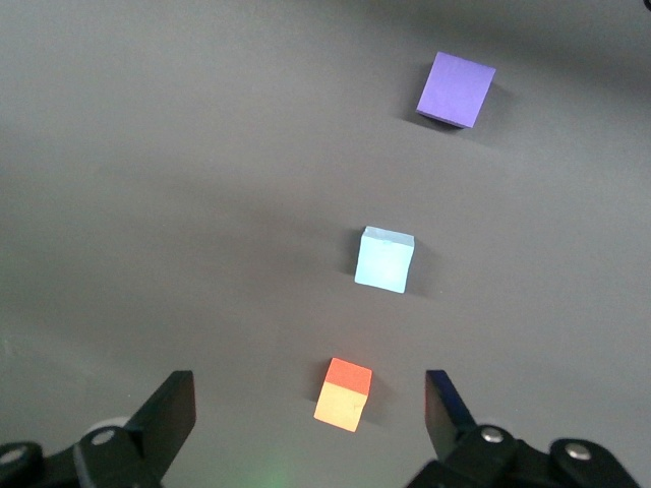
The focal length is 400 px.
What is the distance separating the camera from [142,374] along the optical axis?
65.3 cm

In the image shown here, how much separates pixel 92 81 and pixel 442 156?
1.582 ft

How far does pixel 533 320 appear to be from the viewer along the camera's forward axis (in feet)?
1.665

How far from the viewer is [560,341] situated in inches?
19.97

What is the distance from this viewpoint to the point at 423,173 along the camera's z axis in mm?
486

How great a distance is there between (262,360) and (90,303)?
30.1cm

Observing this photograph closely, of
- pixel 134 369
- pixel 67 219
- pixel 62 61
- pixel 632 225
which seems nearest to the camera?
pixel 632 225

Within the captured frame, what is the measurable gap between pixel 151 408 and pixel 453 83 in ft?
1.307

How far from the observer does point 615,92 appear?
0.426 m

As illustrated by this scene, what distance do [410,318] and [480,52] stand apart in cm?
33.8

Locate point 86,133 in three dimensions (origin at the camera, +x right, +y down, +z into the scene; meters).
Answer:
(-0.345, -0.160, 0.558)

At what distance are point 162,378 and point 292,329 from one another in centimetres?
25.2

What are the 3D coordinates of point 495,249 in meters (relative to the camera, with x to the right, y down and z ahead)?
(0.211, 0.005, 0.494)

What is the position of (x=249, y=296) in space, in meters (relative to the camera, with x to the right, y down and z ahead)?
(-0.115, 0.074, 0.577)

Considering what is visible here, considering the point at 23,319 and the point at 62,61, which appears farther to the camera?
the point at 23,319

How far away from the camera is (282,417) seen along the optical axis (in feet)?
2.043

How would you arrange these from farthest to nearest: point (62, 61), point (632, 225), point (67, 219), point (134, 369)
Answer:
point (134, 369) > point (67, 219) > point (62, 61) > point (632, 225)

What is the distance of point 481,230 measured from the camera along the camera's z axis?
49.1 cm

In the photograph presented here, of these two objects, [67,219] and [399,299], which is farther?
[67,219]

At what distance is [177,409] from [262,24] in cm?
47.1

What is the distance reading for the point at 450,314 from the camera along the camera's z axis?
527 millimetres

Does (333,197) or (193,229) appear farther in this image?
(193,229)

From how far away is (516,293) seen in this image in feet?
1.649
